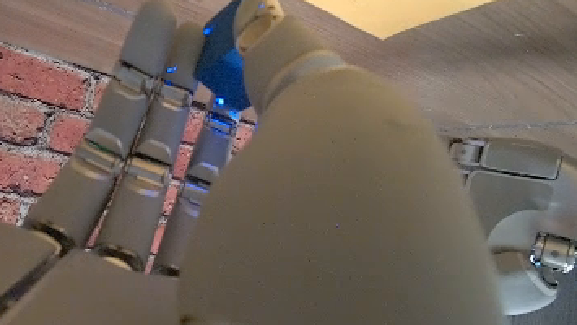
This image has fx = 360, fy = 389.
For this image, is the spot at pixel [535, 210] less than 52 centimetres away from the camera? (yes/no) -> Yes.
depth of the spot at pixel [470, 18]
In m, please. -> 0.305
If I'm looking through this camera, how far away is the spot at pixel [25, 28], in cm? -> 41.1
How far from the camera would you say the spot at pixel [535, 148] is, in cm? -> 32.1
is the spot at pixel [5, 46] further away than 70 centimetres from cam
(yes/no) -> No.
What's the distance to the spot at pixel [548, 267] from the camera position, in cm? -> 30.9
